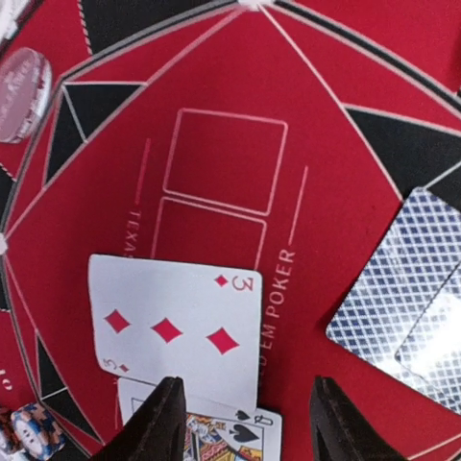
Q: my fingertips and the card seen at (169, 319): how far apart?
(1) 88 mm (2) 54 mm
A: 2
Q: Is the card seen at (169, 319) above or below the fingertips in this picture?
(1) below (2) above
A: 2
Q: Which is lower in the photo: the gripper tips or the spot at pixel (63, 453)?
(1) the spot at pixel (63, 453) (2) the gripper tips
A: 1
